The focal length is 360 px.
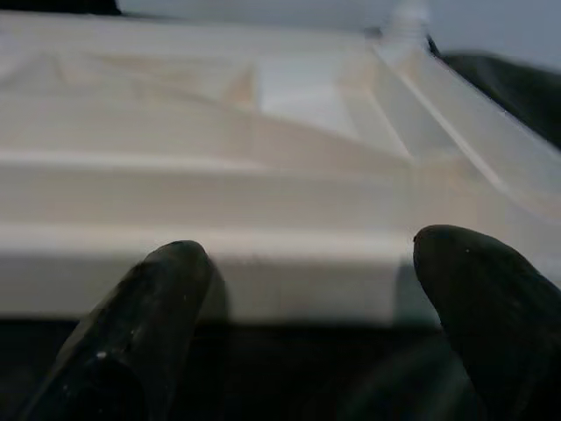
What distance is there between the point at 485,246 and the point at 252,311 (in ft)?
0.23

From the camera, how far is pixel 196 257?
0.09m

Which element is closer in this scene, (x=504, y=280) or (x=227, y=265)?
(x=504, y=280)

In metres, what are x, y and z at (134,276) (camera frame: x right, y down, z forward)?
(-0.031, 0.015, 0.074)

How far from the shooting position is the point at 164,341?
68mm

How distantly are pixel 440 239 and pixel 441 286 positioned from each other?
0.038 feet

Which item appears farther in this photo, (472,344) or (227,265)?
(227,265)

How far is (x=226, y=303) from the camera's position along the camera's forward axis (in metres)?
0.11

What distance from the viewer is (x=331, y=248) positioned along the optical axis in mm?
106

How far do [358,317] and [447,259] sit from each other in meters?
0.04

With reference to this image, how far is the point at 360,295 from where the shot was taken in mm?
111

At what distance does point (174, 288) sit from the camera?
0.08m

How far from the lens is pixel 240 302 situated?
11.1 cm

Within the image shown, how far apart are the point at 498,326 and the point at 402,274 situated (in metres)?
0.04

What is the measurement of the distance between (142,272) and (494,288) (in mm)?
72

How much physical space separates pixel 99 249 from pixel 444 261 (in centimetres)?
9.2

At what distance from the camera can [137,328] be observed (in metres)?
0.06

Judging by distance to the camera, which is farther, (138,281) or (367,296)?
(367,296)

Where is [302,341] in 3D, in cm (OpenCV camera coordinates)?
(0.7, 4.6, 11.9)

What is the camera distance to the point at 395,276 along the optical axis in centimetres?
10.8

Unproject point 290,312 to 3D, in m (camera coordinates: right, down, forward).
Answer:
(0.003, 0.035, 0.115)
